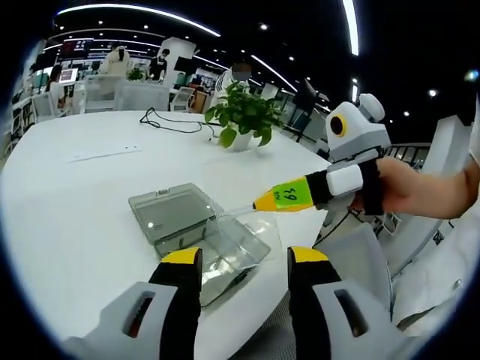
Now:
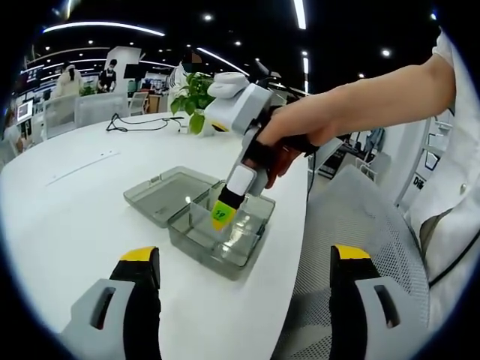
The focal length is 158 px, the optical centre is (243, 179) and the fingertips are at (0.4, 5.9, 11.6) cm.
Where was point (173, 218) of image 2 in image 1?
[165, 238]
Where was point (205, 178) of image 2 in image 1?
[211, 203]
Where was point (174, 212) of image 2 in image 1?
[169, 232]
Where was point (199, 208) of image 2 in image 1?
[194, 234]
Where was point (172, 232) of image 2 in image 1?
[157, 252]
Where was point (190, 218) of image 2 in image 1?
[181, 243]
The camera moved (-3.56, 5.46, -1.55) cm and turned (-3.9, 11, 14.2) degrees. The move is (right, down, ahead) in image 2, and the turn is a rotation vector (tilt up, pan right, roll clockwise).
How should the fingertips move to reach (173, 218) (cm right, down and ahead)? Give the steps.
In image 1: (165, 238)
Lens distortion: too large to triangulate
Depth ≈ 19.9 cm
Right of the camera ≈ -9.7 cm
Down from the camera ≈ 5.5 cm
From the fingertips = (right, down, depth) - fingertips = (-9.7, 5.5, 19.9) - (0.4, 5.9, 11.6) = (-10.1, -0.4, 8.3) cm
If I closed now, would that point be between the fingertips? no
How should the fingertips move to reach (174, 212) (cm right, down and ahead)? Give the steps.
In image 1: (169, 232)
Lens distortion: too large to triangulate
Depth ≈ 22.3 cm
Right of the camera ≈ -10.6 cm
Down from the camera ≈ 5.1 cm
From the fingertips = (right, down, depth) - fingertips = (-10.6, 5.1, 22.3) - (0.4, 5.9, 11.6) = (-11.0, -0.8, 10.7) cm
If I closed now, would that point be between the fingertips? no
